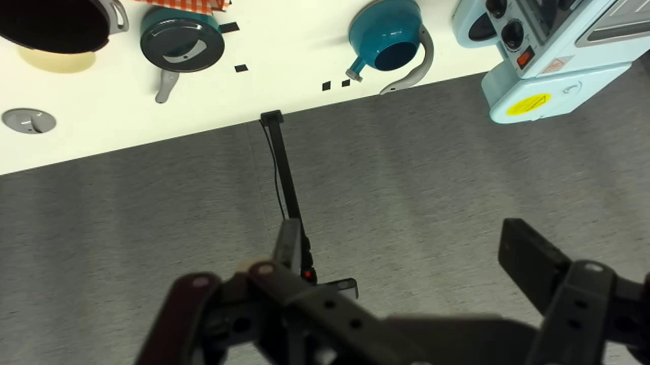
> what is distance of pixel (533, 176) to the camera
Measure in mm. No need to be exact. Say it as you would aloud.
one thousand one hundred seventy-six millimetres
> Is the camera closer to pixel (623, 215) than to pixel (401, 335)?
no
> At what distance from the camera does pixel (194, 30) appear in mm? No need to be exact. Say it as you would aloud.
five hundred ten millimetres
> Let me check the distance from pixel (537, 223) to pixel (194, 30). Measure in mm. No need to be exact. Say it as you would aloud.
one thousand eighty-one millimetres
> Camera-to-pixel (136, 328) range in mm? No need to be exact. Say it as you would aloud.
one thousand ninety-five millimetres
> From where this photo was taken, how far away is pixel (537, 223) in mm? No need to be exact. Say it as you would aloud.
one thousand one hundred thirty-two millimetres
